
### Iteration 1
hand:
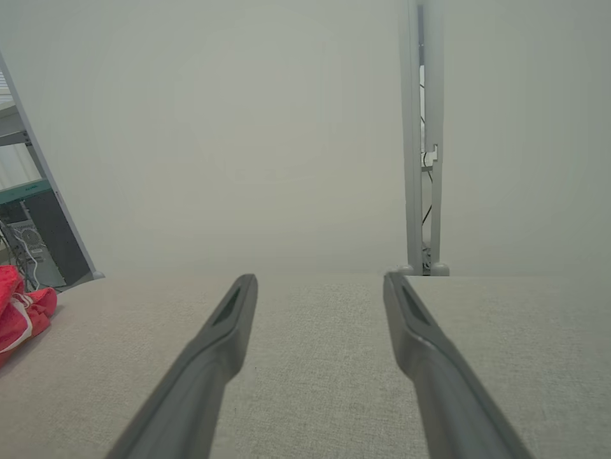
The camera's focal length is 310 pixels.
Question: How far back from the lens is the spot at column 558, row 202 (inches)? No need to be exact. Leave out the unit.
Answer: 22

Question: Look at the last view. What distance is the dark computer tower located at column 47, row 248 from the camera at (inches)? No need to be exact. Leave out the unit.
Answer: 51

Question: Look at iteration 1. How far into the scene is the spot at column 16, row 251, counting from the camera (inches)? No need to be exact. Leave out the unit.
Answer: 49


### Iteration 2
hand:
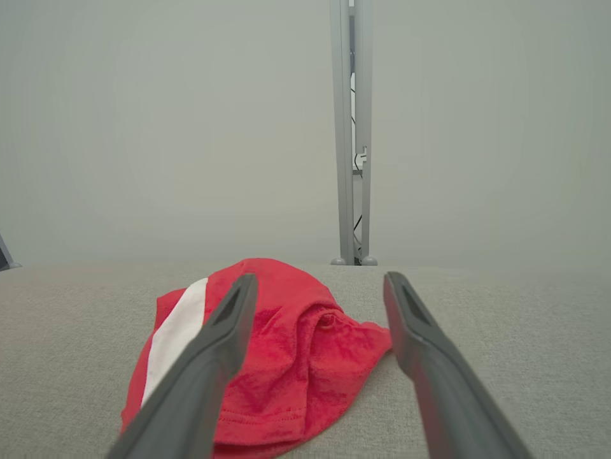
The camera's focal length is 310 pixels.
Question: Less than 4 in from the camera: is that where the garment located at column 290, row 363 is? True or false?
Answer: False

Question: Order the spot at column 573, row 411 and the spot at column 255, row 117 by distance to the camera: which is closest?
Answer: spot at column 573, row 411

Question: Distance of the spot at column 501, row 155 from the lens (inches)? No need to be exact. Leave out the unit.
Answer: 24

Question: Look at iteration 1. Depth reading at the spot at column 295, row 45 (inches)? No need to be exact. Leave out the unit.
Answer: 24

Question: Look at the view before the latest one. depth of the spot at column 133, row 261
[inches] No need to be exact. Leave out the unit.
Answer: 35


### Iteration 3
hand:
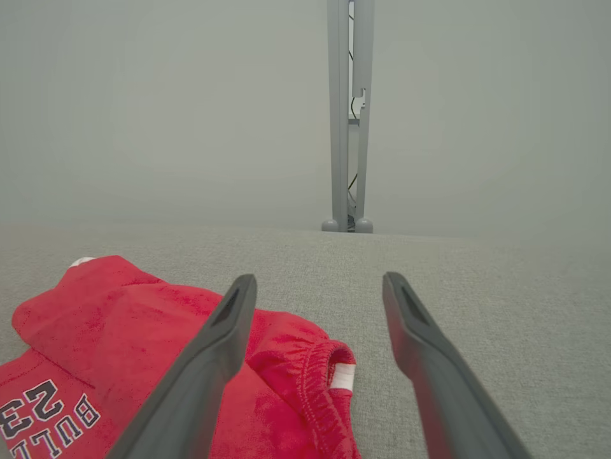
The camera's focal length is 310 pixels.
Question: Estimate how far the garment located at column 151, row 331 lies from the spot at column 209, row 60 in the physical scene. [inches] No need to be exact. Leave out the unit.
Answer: 21

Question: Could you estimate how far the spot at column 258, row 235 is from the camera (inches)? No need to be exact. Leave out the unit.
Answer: 16

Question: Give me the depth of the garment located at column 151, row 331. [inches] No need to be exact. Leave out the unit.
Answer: 8

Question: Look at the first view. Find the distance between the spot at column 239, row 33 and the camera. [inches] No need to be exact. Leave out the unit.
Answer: 25


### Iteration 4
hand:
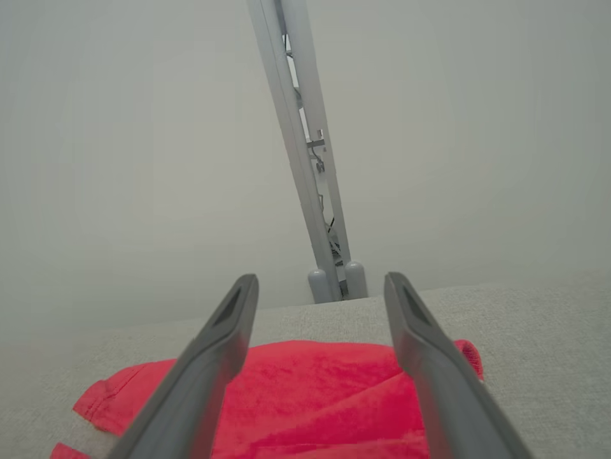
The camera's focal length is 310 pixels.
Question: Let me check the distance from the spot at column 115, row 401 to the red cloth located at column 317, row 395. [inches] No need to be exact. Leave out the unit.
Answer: 6

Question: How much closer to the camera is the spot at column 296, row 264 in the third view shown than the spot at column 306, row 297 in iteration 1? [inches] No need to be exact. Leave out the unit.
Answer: 3

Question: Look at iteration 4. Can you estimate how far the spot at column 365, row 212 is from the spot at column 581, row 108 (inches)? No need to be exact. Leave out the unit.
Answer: 14

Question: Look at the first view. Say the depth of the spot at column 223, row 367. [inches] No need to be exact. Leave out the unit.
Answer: 3

